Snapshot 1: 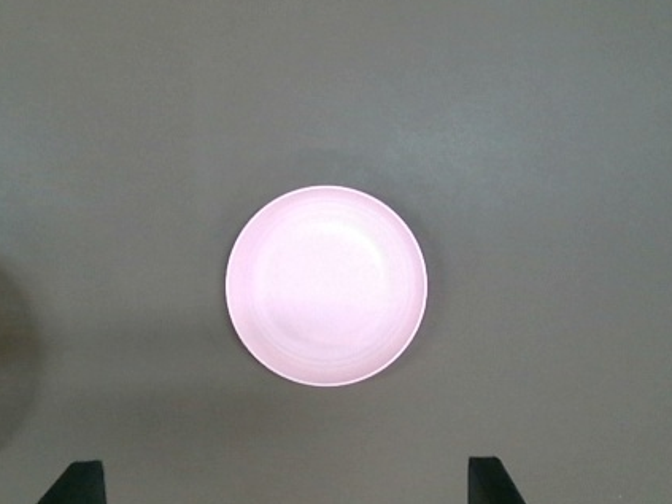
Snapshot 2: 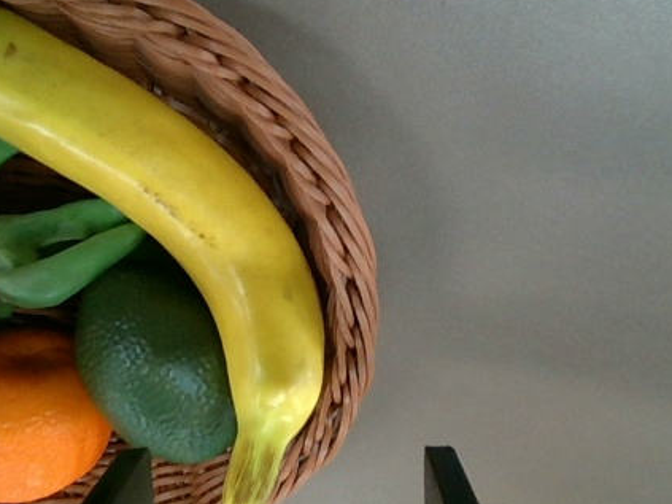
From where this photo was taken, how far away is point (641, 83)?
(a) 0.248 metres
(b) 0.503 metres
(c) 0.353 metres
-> a
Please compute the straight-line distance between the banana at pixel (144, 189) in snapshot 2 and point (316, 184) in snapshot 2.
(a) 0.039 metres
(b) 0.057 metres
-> b
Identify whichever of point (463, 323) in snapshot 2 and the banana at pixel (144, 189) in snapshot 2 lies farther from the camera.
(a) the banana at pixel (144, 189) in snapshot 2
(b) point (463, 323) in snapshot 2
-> b
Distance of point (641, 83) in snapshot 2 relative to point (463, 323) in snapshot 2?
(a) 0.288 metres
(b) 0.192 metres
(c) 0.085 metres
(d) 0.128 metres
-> d
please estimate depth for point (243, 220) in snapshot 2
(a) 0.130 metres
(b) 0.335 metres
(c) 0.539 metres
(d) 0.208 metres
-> d
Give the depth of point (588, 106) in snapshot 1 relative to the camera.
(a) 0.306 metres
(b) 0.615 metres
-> b
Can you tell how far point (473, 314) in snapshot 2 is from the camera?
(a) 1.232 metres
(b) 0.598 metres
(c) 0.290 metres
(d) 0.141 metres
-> c
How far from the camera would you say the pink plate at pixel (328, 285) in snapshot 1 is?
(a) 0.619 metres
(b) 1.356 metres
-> a
